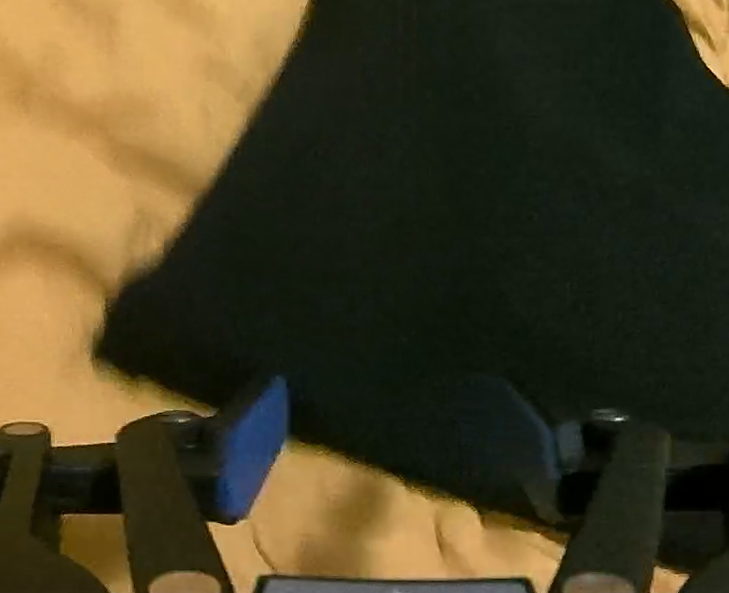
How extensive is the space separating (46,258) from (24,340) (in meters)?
0.02

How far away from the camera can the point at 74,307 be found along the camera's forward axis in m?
0.17

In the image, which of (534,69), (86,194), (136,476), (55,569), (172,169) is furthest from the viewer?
(534,69)

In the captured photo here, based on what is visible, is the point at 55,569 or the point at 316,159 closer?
the point at 55,569

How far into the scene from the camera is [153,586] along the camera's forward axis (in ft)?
0.21

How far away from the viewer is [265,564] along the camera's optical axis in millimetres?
180

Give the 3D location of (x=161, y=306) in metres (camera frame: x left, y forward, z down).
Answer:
(0.056, 0.188, 0.004)

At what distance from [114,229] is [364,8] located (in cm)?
14.3

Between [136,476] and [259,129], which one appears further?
[259,129]

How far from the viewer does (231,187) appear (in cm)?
22.2

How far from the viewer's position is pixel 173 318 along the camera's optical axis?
0.617ft

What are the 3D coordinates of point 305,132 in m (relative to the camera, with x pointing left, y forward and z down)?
(0.021, 0.239, -0.056)

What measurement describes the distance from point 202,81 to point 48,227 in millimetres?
83

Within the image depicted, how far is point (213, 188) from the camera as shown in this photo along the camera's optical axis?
0.724ft

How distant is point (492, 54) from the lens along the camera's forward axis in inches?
11.95

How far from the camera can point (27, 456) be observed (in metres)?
0.09

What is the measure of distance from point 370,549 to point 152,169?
0.440ft

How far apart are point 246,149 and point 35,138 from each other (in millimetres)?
72

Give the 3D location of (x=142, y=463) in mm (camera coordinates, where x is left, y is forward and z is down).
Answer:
(30, 91, 23)

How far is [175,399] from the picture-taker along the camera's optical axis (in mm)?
184

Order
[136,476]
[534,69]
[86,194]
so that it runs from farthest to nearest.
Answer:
[534,69]
[86,194]
[136,476]

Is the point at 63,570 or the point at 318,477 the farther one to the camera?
the point at 318,477

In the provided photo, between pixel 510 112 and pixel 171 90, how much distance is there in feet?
0.48
